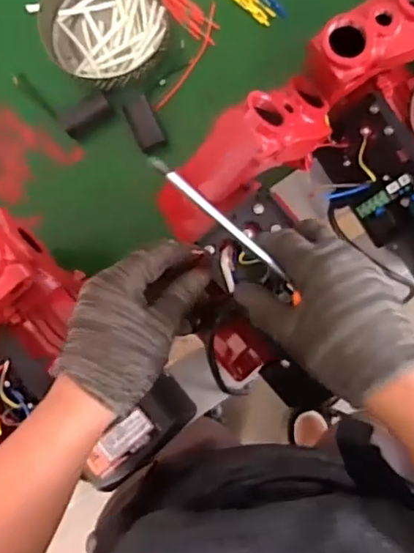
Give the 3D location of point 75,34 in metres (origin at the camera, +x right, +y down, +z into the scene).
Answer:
(-0.147, -0.273, 0.651)

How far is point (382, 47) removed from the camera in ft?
1.457

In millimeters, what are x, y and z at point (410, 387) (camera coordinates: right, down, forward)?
(128, 69, 354)

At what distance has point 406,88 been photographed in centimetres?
52.0

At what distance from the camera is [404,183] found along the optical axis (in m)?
0.510

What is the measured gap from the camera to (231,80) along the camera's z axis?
660mm

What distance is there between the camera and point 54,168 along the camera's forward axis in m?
0.647

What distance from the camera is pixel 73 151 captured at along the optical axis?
2.111ft

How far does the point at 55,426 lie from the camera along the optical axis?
1.252ft

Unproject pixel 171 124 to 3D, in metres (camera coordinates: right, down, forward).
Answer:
(-0.041, -0.176, 0.666)

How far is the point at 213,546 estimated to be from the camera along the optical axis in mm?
323

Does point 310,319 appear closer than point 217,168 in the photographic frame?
Yes

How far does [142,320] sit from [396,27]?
11.93 inches

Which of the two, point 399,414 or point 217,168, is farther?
point 217,168

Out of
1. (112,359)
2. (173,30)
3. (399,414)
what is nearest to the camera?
(399,414)

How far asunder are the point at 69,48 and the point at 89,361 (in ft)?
1.362

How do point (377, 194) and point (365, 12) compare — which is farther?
point (377, 194)

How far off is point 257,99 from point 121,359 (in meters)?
0.217

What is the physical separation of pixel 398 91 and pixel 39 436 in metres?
0.420

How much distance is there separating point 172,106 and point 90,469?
1.311ft

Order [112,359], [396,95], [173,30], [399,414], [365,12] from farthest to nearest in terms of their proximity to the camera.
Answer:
1. [173,30]
2. [396,95]
3. [365,12]
4. [112,359]
5. [399,414]

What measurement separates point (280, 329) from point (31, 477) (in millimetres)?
185

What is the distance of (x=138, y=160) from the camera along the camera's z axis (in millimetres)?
642
